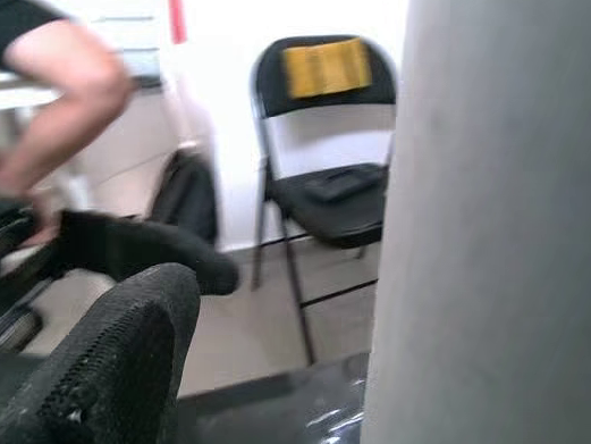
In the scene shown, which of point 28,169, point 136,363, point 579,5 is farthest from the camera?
point 28,169

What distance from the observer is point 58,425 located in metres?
0.06

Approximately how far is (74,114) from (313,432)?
86.7 cm

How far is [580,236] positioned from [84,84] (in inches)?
38.88

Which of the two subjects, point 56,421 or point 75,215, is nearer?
point 56,421

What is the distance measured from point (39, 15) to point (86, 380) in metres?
1.03

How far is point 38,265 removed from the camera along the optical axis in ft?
0.59

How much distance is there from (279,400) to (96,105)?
82.7 cm

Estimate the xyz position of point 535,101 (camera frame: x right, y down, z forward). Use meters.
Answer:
(0.026, -0.013, 0.049)

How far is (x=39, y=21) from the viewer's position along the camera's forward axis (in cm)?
87.8

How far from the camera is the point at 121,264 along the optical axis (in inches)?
7.16

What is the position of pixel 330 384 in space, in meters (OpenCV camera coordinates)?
(0.020, 0.090, 0.255)

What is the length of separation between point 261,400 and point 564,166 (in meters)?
0.23

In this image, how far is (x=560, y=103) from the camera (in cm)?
4.8

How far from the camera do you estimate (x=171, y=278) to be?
8.9cm

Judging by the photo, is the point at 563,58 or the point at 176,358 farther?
the point at 176,358

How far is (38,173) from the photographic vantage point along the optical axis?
95.9 cm

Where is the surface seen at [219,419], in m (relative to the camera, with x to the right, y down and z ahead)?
(-0.039, 0.102, 0.238)

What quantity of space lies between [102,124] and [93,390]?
3.168 feet

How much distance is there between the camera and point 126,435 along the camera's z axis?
0.07 meters

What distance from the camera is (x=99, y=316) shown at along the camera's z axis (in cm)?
7.0

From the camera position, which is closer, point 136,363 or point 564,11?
point 564,11

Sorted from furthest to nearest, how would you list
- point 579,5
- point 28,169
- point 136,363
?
point 28,169, point 136,363, point 579,5
